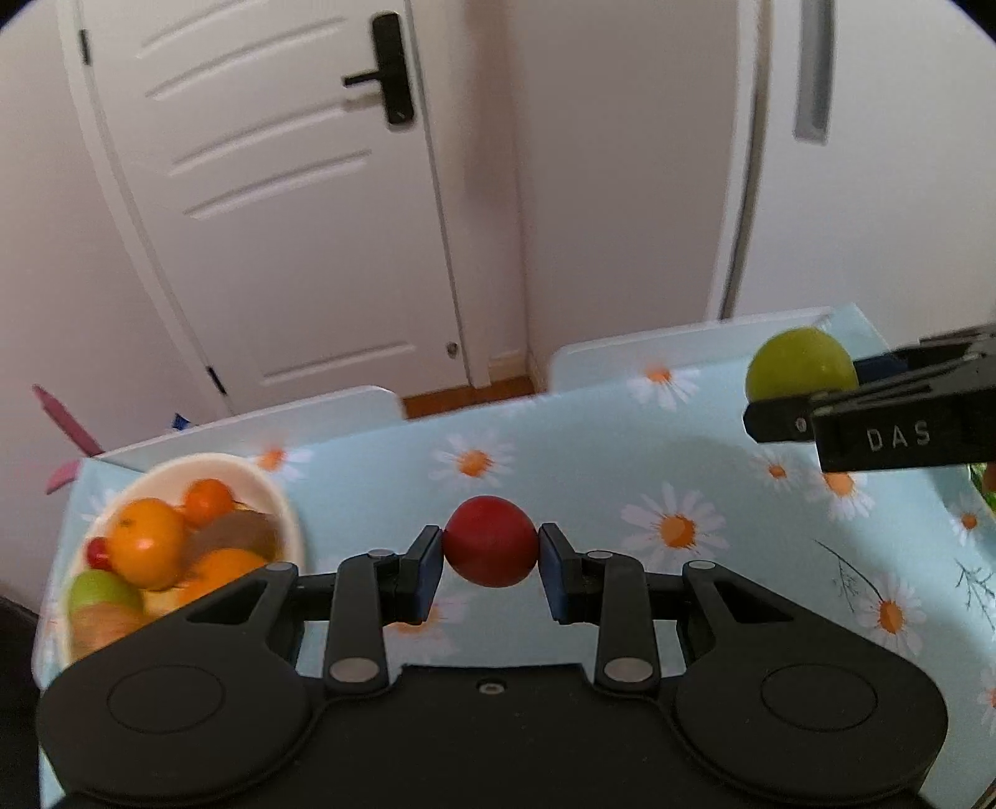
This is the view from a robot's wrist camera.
(1) Is the small red fruit at column 489, row 537 too wide for fingers limited to a 0.02 m opening?
Solution: yes
(2) To put the small red fruit at column 489, row 537 where the white bowl at column 164, row 481 is, should it go right or left in the photo?
Solution: left
(3) How does the small red fruit at column 489, row 537 compare with the white bowl at column 164, row 481 in distance from the camera? Answer closer or farther.
Solution: closer
